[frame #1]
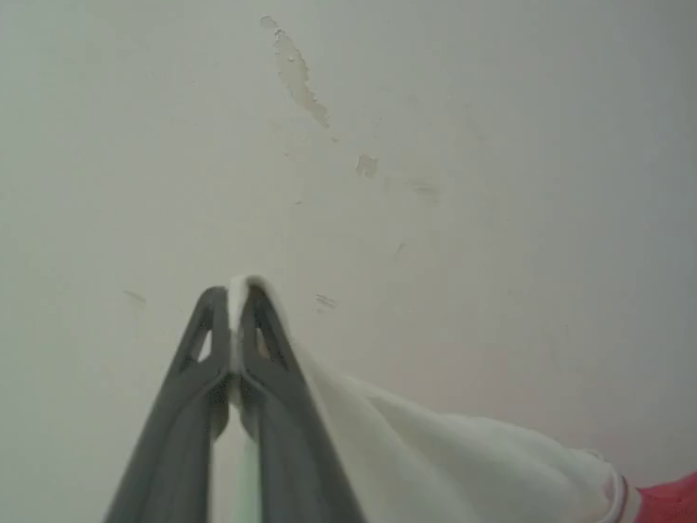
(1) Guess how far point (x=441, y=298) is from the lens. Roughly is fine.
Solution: approx. 33 centimeters
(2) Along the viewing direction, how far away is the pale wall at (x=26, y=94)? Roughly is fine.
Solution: approx. 26 centimeters
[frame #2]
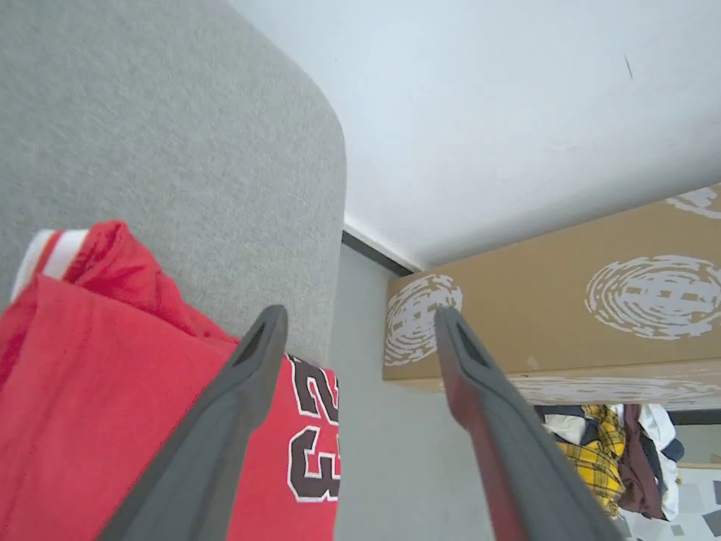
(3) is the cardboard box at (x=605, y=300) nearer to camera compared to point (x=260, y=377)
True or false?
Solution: false
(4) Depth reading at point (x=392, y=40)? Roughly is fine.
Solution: approx. 43 centimeters
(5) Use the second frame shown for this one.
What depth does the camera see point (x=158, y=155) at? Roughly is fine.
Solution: approx. 21 centimeters
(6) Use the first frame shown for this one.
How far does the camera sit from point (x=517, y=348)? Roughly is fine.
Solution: approx. 34 centimeters
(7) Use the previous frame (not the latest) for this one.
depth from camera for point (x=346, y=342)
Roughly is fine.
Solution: approx. 31 centimeters
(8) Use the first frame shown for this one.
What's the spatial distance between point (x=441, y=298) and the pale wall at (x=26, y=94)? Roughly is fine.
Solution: approx. 30 centimeters
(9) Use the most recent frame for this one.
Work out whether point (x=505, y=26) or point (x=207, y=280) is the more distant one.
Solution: point (x=505, y=26)
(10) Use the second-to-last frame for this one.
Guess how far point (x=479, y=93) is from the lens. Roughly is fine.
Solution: approx. 36 centimeters
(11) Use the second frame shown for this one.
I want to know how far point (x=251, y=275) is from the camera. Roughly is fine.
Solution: approx. 23 centimeters
